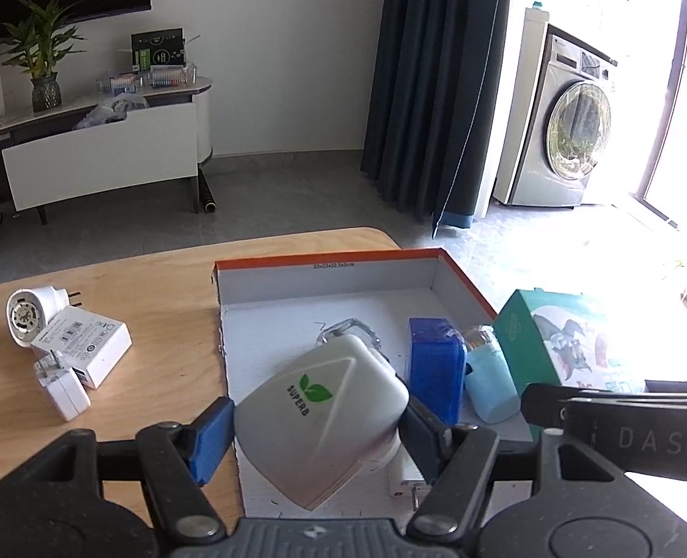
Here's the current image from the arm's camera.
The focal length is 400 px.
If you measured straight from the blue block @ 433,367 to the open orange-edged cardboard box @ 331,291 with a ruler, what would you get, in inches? 7.3
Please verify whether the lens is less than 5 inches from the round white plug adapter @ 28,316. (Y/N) N
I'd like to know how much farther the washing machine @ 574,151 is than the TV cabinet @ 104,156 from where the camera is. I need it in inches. 27.4
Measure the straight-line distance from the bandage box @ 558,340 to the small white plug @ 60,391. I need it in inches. 12.6
